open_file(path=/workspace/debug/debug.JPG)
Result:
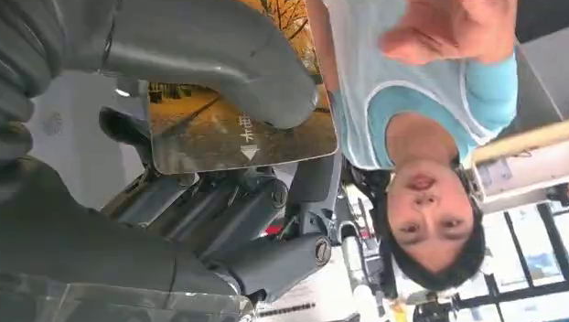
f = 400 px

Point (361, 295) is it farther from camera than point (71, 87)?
yes

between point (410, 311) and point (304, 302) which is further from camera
point (304, 302)

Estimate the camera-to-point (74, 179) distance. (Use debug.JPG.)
about 135cm

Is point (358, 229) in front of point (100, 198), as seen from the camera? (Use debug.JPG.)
no

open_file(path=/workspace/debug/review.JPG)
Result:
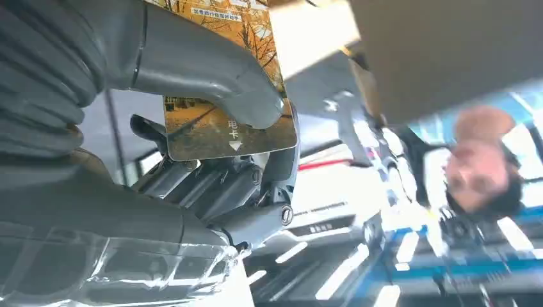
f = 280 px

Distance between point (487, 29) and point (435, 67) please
about 5cm

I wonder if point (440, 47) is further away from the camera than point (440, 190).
no

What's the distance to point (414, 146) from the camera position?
about 194cm

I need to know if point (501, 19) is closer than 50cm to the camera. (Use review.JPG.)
yes

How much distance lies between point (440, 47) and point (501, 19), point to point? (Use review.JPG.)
about 5cm

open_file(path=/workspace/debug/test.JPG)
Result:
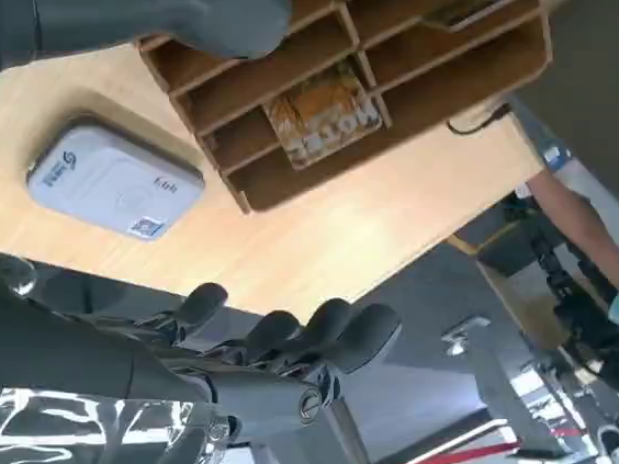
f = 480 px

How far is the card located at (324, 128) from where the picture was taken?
about 28cm

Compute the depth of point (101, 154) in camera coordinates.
about 35cm

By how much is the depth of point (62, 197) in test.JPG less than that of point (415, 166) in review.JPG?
158cm

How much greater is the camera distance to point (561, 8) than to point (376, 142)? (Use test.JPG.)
about 12cm

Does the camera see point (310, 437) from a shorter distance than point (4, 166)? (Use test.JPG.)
no

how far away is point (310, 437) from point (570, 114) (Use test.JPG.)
about 127cm

